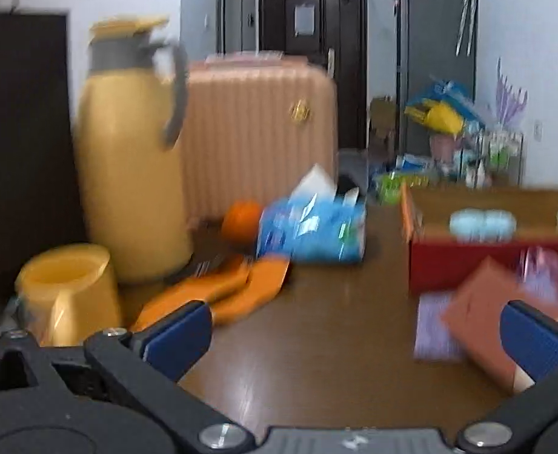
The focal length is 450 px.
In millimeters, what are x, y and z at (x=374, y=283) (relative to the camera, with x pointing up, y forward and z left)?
(-66, 512, -109)

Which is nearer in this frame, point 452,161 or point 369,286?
point 369,286

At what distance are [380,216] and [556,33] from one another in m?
1.49

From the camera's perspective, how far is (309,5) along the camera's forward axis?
14.665ft

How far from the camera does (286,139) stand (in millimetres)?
644

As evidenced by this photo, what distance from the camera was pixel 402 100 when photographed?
306.3 cm

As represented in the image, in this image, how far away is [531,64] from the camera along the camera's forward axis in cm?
184.9

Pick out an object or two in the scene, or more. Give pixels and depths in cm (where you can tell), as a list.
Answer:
- pale blue plush toy (482, 223): 57.0 cm
- open orange-edged cardboard box (533, 239)
- brown wooden table (335, 334): 42.3 cm
- blue tissue pack (314, 227): 55.8 cm

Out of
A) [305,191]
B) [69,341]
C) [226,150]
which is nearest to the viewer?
[69,341]

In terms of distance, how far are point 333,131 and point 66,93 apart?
1.246 feet

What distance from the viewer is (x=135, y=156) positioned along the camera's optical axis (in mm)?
502

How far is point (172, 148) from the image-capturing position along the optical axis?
533 mm

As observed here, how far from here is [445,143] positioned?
267.5 cm

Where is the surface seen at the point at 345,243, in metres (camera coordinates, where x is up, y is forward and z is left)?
(-0.020, 0.549, -0.080)

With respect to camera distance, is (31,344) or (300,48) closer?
(31,344)

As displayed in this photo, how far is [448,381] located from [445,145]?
8.484 feet

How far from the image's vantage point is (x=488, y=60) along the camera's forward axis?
8.390ft

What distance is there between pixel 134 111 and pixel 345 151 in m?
4.51
